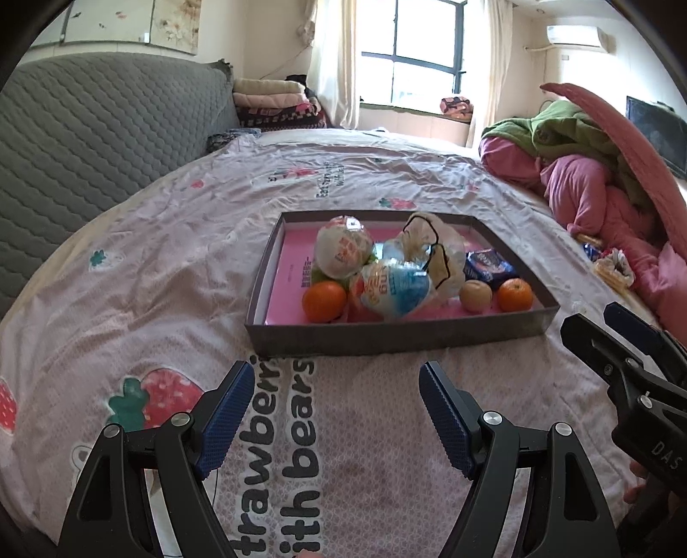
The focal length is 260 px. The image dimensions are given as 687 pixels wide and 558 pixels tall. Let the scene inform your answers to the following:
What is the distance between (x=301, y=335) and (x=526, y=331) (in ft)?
0.709

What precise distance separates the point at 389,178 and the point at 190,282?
0.514 metres

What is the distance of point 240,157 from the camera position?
70.6cm

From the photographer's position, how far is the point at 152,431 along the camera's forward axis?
0.063 meters

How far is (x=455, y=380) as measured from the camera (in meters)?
0.184

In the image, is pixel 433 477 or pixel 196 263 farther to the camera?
pixel 196 263

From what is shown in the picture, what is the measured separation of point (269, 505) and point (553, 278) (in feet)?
1.442

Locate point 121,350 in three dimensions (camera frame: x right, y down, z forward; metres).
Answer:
(-0.205, 0.052, 0.183)

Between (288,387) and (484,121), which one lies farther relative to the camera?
(484,121)

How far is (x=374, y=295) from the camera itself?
197 millimetres

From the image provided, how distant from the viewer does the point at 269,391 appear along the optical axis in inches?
6.93

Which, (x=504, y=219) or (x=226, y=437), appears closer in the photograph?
(x=226, y=437)

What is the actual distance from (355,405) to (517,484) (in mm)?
137

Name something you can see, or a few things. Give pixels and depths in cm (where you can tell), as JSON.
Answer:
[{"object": "blue snack packet", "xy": [490, 265], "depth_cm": 26.9}, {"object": "pink floor", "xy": [278, 300], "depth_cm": 25.4}, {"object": "pale round fruit", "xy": [476, 295], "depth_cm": 22.8}, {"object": "grey quilted headboard", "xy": [86, 142]}, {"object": "clear bag", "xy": [436, 253]}, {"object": "bedsheet", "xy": [172, 256], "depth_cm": 30.0}]

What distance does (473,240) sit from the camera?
365 mm

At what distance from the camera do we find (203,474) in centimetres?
5.4

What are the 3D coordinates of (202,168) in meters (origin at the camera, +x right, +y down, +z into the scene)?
(-0.394, -0.365, 0.630)

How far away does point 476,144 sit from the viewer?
2.315m
